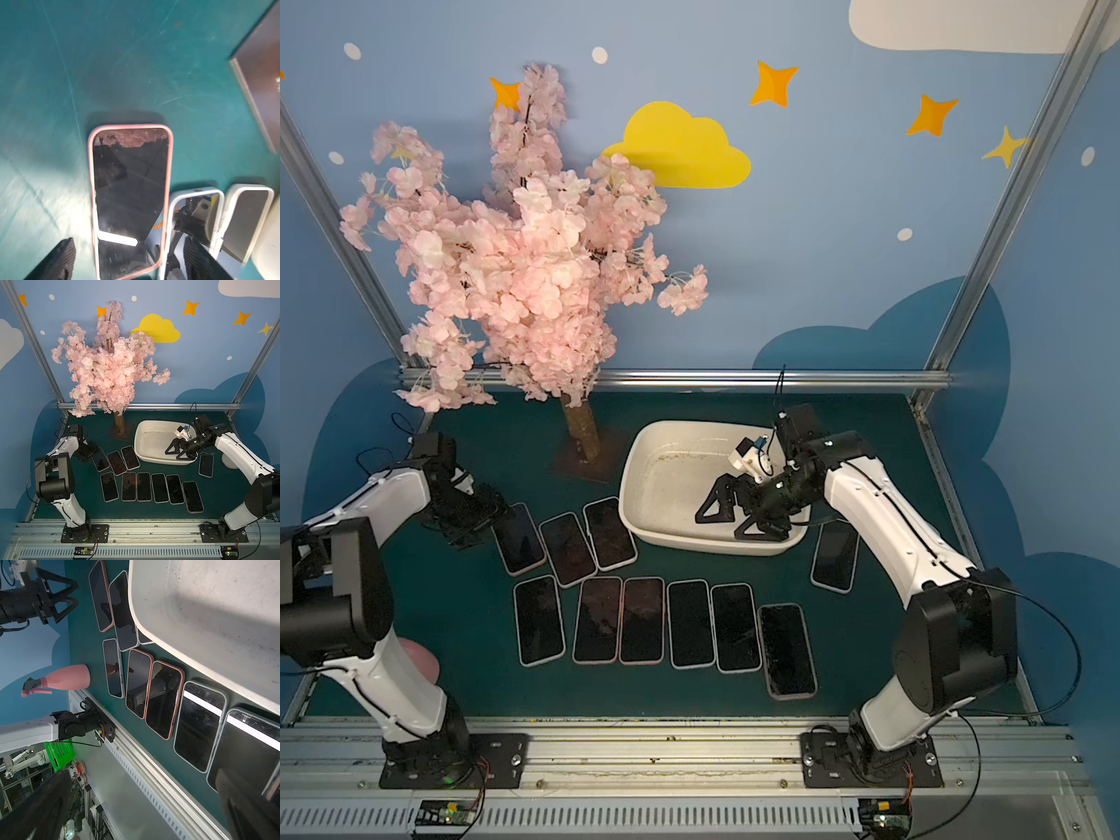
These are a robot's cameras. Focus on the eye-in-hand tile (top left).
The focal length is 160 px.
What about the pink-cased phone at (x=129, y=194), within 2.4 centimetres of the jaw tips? No
